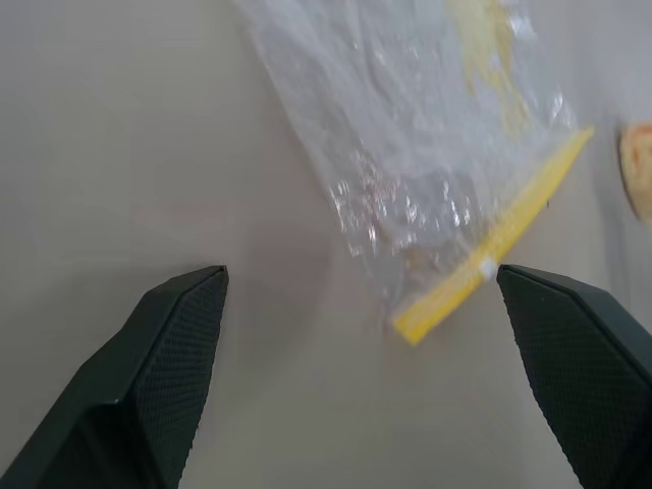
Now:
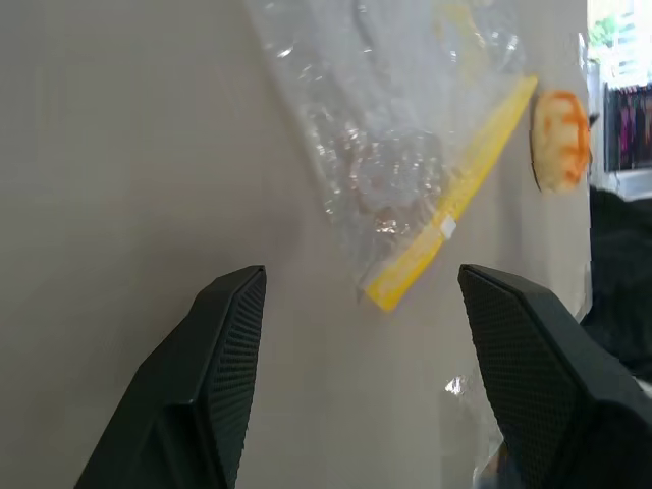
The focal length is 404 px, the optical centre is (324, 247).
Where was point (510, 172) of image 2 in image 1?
[604, 200]
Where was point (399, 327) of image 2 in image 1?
hidden
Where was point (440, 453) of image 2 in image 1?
hidden
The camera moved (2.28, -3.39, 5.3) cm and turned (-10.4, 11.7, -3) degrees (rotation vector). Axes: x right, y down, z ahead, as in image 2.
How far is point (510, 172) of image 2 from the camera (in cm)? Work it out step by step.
Match in image 1: (604, 200)
Lens distortion: small
Without the rotation = (604, 200) rotated by (10.4, -11.7, 3) degrees = (506, 144)
Disparity in y = 144 - 172 = -28 px
Pixels from centre = 144 - 247 = -103 px
Depth = (focal length · move down - pixels from centre · move ahead) / disparity = (404 · (-3.39) - (-103) · 5.3) / (-28) = (-1369.56 - (-545.9)) / (-28) = -823.66 / (-28) = 29.4 cm
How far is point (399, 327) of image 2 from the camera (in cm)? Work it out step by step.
Match in image 1: hidden, so can't triangulate
Estimated depth ≈ 17.3 cm
